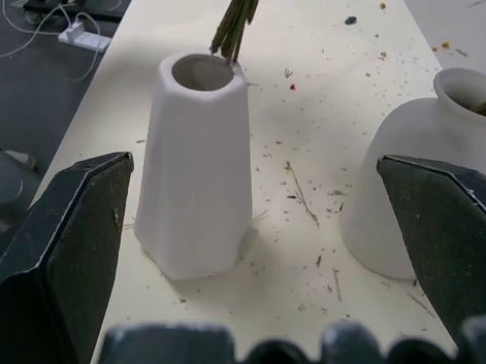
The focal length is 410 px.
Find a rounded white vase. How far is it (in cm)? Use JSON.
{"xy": [193, 218], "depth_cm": 21.8}
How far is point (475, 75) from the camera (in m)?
0.23
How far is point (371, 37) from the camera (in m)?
0.52
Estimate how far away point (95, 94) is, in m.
0.38
